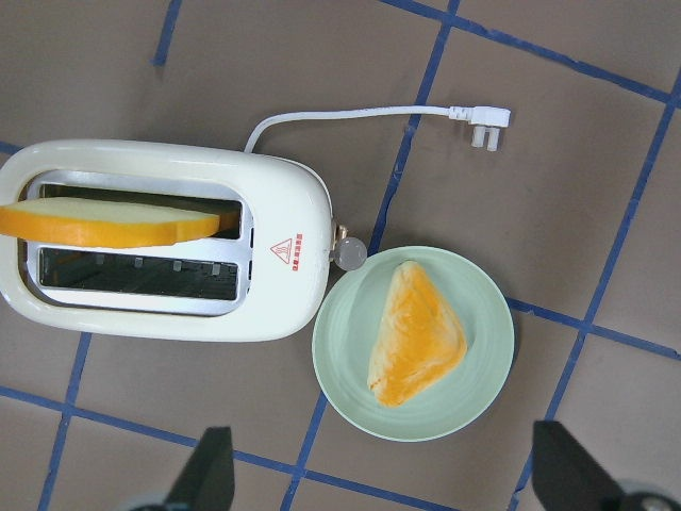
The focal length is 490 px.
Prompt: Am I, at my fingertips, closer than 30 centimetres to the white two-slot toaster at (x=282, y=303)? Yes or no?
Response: Yes.

